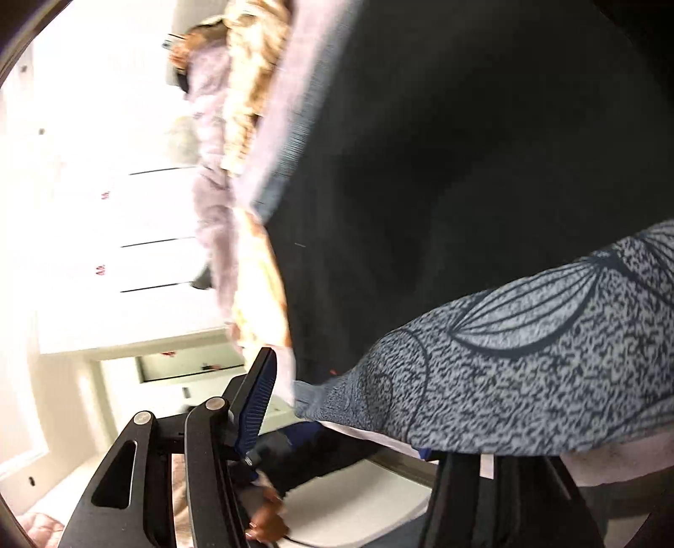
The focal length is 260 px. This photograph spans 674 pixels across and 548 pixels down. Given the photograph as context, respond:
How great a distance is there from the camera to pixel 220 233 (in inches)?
33.41

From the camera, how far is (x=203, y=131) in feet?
2.68

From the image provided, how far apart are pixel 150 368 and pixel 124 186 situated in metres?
2.26

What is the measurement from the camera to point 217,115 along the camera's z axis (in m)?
0.75

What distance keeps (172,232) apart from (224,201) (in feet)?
3.96

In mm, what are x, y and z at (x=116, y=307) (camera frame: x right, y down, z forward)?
(-1589, 161, 1432)

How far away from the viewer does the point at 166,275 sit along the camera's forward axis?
1.65 m

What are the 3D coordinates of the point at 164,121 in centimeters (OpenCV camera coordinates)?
(-139.2, -136.1, 150.2)

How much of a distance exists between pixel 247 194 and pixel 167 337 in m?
1.48

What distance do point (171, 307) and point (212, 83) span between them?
4.913 ft

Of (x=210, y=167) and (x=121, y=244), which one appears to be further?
(x=121, y=244)

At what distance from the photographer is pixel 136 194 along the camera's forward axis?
1608mm

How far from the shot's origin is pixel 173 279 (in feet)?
5.48

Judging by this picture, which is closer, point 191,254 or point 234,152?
point 234,152

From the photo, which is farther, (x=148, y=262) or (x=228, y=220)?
(x=148, y=262)

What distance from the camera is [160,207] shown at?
169.2cm

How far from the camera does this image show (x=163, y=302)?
1.61 metres
